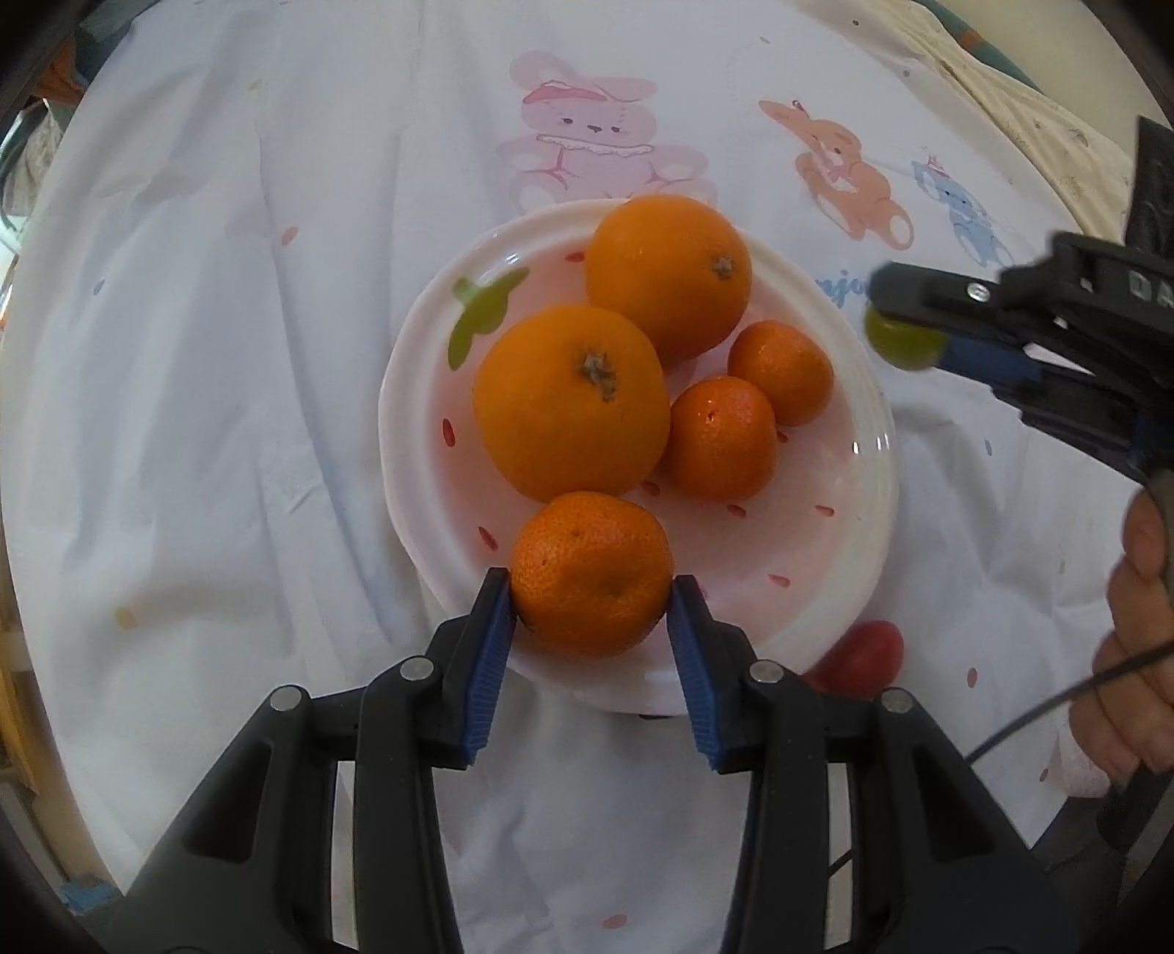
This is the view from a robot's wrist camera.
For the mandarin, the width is 1.6 in.
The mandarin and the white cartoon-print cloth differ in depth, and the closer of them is the mandarin.
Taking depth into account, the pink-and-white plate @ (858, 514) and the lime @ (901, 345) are 2.9 in apart.
